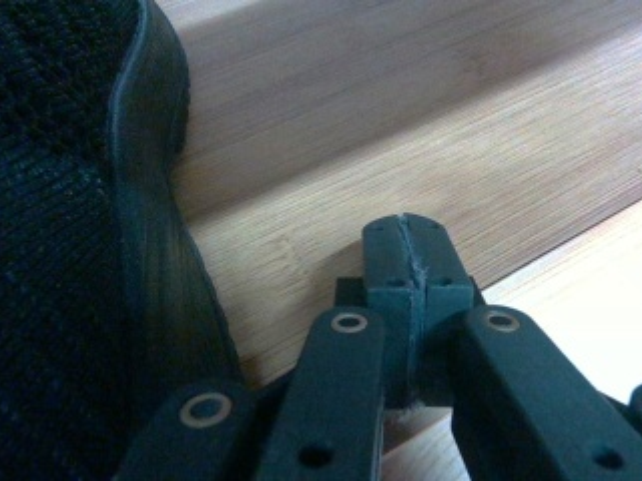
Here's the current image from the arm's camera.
**In three-dimensional space, how far apart are the bottom shelf board located at (496,151) and the point at (253,305), in cm? Roughly is fine. Write numbers in words.**
Nine centimetres.

**What distance separates the bottom shelf board located at (496,151) from the camera, in cm? Roughly is fine. Write numbers in words.**
Thirteen centimetres.

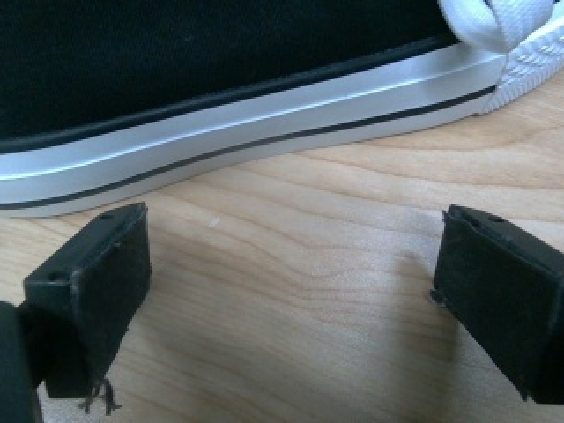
**In three-dimensional space, how far apart are the point at (430,233) and the pale wooden bench located at (305,238), in cm? Roughly is fine. Write numbers in words.**
Four centimetres.

**What distance separates the pale wooden bench located at (305,238) from the camera, in cm? Roughly is fine. Write numbers in words.**
Eleven centimetres.

